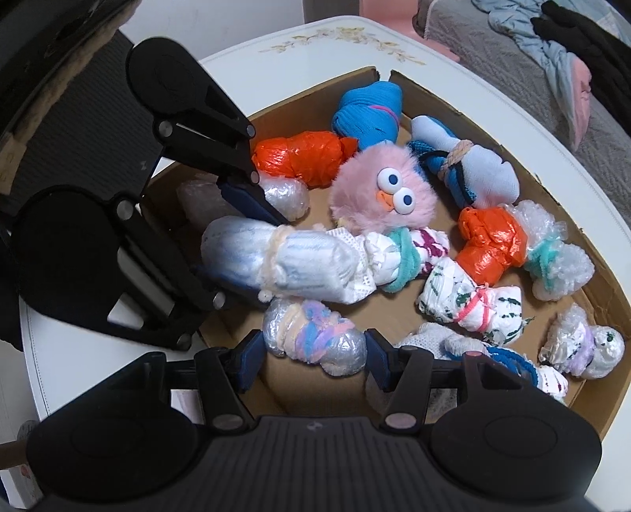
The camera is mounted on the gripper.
Q: So how far away from us is point (275, 56) in this picture? In meters, please. No need to be exact. Digits only.
A: 0.31
Q: Say the depth of point (239, 266). In meters, please. No need to be exact. Digits only.
A: 0.15
Q: What's the z-distance of point (403, 428) from the camera? In meters, please. No need to be exact. Digits only.
A: 0.05
Q: Tell me the distance from the camera to point (326, 349). In meters, please. No need to be exact. Digits only.
A: 0.13
Q: Which one is closer to the lens, point (473, 427) or point (181, 59), in this image?
A: point (473, 427)
Q: Please give distance of point (434, 188) from point (239, 266). In meters, please. No need to be exact. Digits only.
A: 0.15
